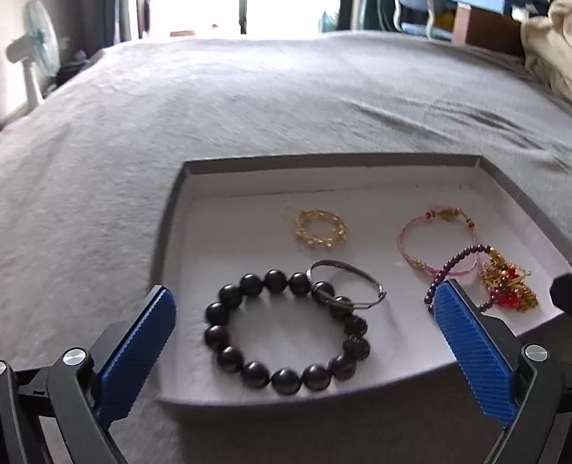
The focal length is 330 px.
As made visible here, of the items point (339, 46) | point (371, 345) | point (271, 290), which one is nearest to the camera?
point (371, 345)

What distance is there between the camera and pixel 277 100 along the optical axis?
17.57 inches

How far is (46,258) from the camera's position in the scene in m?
0.201

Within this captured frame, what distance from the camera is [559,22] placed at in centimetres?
62.2

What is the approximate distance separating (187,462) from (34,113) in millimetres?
575

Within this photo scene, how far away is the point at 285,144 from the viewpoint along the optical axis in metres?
0.347

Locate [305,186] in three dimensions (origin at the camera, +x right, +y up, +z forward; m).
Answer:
(0.017, 0.039, 0.274)

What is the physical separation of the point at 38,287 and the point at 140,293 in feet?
0.275

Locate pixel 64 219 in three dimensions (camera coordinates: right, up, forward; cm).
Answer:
(-19.2, 0.5, 23.4)

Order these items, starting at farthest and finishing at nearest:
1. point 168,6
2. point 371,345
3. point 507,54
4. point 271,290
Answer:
point 168,6 > point 507,54 > point 271,290 > point 371,345

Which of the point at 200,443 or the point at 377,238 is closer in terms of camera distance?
the point at 200,443

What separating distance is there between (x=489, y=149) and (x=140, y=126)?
1.517 ft

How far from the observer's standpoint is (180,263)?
0.687ft

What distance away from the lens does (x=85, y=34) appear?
5.559 feet

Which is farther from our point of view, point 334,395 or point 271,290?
point 271,290

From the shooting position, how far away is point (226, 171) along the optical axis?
10.05 inches

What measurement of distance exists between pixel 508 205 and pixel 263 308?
9.51 inches

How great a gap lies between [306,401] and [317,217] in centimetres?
15.7

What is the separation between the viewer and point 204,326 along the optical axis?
178 mm

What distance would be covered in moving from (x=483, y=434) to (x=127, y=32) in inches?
102.62

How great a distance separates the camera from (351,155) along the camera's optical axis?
267mm

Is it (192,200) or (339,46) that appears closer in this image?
(192,200)

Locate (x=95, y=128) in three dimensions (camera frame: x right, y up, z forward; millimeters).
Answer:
(-257, 130, 364)
